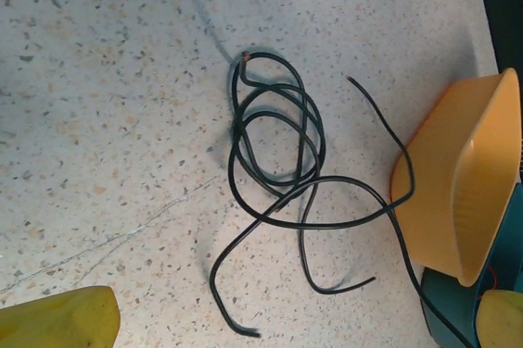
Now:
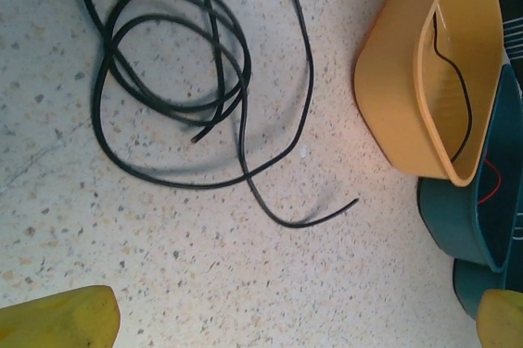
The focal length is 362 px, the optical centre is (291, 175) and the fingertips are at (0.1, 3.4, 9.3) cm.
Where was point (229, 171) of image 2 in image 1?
[287, 237]
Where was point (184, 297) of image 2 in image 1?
[231, 337]
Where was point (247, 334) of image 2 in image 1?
out of view
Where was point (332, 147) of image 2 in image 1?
[364, 229]
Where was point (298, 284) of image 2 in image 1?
[313, 344]
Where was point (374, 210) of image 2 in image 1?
[384, 289]
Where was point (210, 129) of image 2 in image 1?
[283, 200]
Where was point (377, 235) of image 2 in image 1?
[383, 313]
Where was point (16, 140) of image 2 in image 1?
[159, 191]
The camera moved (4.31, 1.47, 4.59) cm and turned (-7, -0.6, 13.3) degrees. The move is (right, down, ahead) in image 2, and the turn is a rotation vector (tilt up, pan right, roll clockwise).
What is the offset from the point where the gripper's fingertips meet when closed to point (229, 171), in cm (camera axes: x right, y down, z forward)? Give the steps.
Match in image 1: (287, 237)
Lens distortion: small
Without the rotation = (287, 237) rotated by (7, 0.6, -13.3) degrees = (300, 191)
Shift in x = 300 - 229 = 71 px
Pixels from centre = 300 - 291 = 9 px
Depth = (focal length · move right - pixels from centre · move ahead) / shift = (362 · 4.31 - 9 · 4.59) / 71 = (1560.22 - 41.31) / 71 = 1518.91 / 71 = 21.4 cm
Right of the camera = (x - centre x) · depth / focal length = (229 - 291) · 21.4 / 362 = -3.7 cm
Down from the camera = (y - centre y) · depth / focal length = (171 - 175) · 21.4 / 362 = -0.2 cm
From the fingertips = (right, down, depth) - fingertips = (-3.7, -0.2, 21.4) - (0.1, 3.4, 9.3) = (-3.8, -3.6, 12.1) cm
Would closing now pinch that exact spot? no
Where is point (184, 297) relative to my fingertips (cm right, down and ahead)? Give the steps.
Match in image 1: (231, 337)
Lens distortion: small
Without the rotation = (231, 337) rotated by (7, 0.6, -13.3) degrees = (270, 295)
Shift in x = 270 - 184 = 86 px
Pixels from centre = 270 - 291 = -21 px
Depth = (focal length · move right - pixels from centre · move ahead) / shift = (362 · 4.31 - (-21) · 4.59) / 86 = (1560.22 - (-96.39)) / 86 = 1656.61 / 86 = 19.3 cm
Right of the camera = (x - centre x) · depth / focal length = (184 - 291) · 19.3 / 362 = -5.7 cm
Down from the camera = (y - centre y) · depth / focal length = (297 - 175) · 19.3 / 362 = 6.5 cm
From the fingertips = (right, down, depth) - fingertips = (-5.7, 6.5, 19.3) - (0.1, 3.4, 9.3) = (-5.8, 3.1, 10.0) cm
Would closing now pinch that exact spot? no
